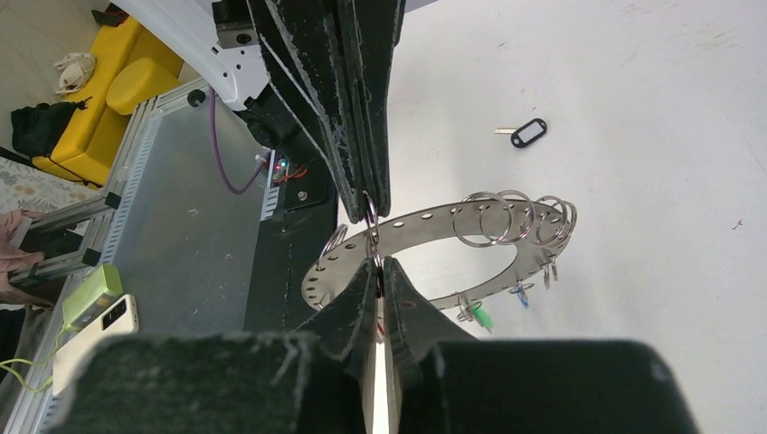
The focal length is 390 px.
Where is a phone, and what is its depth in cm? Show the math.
Position in the image: (116, 323)
Edge pixels: (52, 378), (136, 307)
Span in pixels = sqrt((136 - 52)^2 + (378 - 307)^2) = 110 px
Actual span: about 17.6 cm
Distance from the camera = focal length * actual span / span in pixels = 390 * 17.6 / 110 = 62.4 cm
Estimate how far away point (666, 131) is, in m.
0.41
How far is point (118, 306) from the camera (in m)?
0.62
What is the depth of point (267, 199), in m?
0.60
